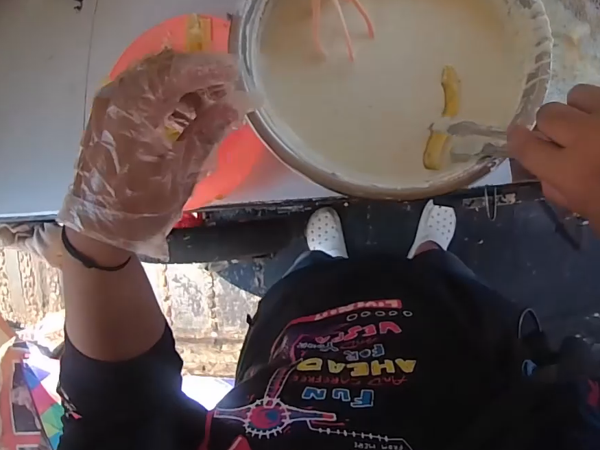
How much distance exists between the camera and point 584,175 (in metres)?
0.188

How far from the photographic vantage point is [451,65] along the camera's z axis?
0.378 meters

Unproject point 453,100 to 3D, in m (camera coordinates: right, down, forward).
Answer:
(0.149, -0.123, 0.381)

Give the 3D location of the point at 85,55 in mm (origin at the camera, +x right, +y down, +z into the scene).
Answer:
(-307, -214, 491)

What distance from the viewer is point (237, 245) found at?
1.086 m

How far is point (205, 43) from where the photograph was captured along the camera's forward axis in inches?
17.53

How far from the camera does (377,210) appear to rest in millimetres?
1413

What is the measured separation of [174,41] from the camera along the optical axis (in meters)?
0.447

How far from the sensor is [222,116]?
0.262m

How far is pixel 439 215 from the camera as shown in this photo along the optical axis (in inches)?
53.01

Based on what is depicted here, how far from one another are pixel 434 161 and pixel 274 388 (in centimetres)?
25.7

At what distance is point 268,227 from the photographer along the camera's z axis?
1.142m

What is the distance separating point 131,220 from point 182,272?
1358mm

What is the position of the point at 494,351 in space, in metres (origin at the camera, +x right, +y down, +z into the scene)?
(0.151, 0.106, 0.303)
